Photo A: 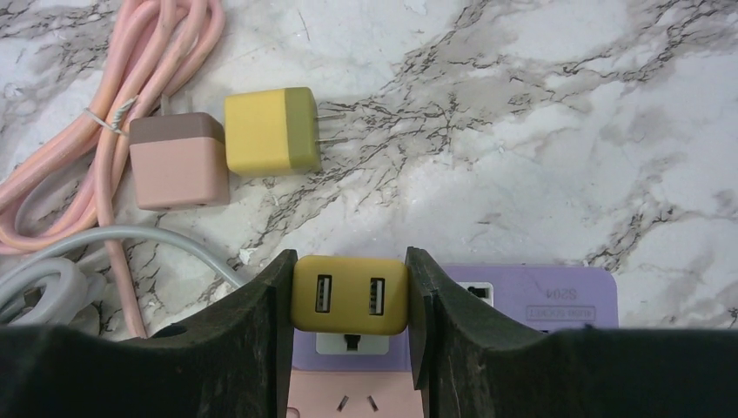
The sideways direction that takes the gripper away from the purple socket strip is left.
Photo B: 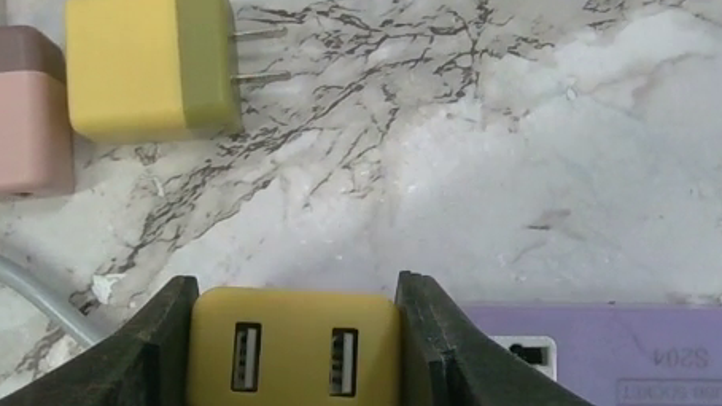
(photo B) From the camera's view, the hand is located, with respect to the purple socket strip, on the left.
